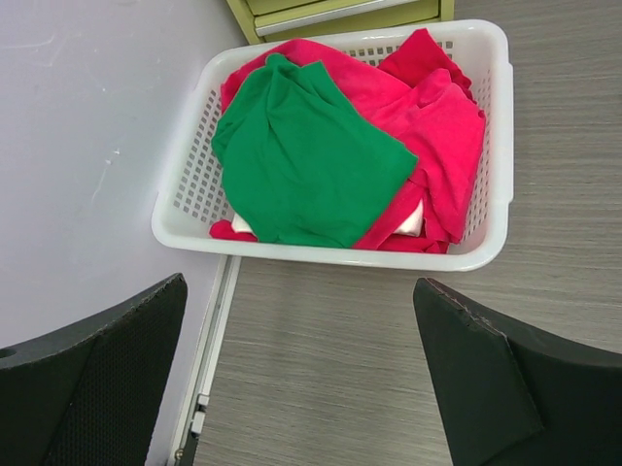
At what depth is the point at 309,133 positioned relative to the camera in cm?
37.4

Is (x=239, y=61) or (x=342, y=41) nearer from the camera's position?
(x=342, y=41)

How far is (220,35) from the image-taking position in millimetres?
505

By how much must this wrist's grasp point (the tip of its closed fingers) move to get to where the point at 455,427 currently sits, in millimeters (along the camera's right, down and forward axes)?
(45, 38, -39)

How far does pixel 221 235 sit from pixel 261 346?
0.447 ft

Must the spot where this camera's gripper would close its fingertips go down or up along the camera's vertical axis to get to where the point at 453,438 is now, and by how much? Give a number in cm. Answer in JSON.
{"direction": "down", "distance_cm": 4.2}

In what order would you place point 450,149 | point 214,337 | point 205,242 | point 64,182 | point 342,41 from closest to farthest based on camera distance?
point 64,182, point 450,149, point 205,242, point 342,41, point 214,337

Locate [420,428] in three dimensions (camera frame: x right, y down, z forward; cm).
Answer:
(10.1, 18.1, 35.4)

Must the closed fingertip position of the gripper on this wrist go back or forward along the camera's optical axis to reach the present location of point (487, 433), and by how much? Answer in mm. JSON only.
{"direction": "back", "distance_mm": 58}

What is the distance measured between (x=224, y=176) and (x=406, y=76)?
230 mm

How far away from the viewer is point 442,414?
0.12 metres

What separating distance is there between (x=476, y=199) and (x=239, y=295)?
284 mm

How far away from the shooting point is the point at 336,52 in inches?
16.51

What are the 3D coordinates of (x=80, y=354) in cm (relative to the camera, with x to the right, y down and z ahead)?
(-4.7, 2.4, 7.7)

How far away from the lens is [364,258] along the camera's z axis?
0.32m

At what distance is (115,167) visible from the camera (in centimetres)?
36.4

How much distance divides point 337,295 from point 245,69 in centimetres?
29.3

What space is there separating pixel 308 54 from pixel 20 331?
37.5 centimetres

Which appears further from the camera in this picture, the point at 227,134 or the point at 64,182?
the point at 227,134

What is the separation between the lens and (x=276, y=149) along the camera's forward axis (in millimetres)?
395

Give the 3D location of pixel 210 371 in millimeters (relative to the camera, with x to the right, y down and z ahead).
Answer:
(-118, 158, 441)

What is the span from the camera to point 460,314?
4.16 inches

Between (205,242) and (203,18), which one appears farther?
(203,18)

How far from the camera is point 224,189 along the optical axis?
1.451 feet

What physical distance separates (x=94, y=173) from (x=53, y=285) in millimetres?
104

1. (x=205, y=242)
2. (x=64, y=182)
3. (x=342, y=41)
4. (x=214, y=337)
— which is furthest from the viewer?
(x=214, y=337)

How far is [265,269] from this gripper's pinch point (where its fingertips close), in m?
0.32
